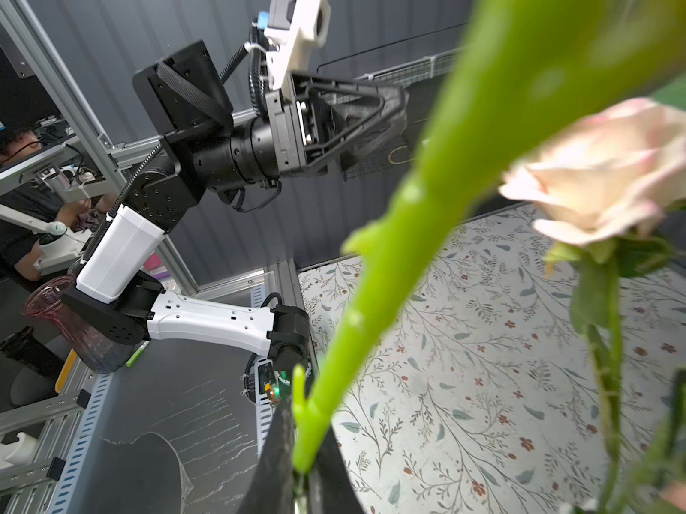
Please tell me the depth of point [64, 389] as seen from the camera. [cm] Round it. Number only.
58
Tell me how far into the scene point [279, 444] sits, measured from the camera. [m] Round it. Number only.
0.07
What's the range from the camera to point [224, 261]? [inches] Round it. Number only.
29
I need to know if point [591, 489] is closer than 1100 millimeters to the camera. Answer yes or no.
Yes
